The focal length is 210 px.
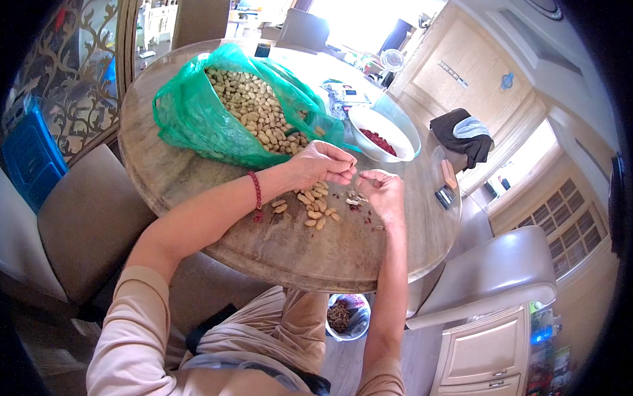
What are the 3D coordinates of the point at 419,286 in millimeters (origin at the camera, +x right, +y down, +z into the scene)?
(452, 378, 763)

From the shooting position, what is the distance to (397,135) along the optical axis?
0.547 meters

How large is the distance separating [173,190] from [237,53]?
0.332 metres

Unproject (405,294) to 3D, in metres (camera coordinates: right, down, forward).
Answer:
(0.161, 0.170, 0.317)

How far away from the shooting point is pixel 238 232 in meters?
0.299

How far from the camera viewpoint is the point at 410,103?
7.246 feet

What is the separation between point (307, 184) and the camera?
33.8 centimetres

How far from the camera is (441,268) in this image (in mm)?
885

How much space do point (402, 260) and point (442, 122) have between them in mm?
1388

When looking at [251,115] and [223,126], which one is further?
[251,115]

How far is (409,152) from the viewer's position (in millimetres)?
517

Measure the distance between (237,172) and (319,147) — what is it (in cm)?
15.9

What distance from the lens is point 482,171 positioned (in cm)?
231.6

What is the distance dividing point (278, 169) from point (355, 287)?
24.6 centimetres

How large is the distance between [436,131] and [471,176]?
1651mm

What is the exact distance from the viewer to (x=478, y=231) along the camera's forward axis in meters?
2.144

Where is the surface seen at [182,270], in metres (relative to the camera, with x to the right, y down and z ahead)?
(-0.366, 0.198, 0.459)

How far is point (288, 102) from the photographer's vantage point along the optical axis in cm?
38.1

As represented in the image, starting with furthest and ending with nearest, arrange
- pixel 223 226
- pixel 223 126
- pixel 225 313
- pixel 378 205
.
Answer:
pixel 225 313 > pixel 378 205 > pixel 223 126 > pixel 223 226

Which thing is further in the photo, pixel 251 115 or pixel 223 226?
pixel 251 115

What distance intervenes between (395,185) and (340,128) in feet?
0.568

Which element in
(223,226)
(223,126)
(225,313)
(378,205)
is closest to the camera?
(223,226)

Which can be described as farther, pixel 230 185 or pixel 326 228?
pixel 326 228
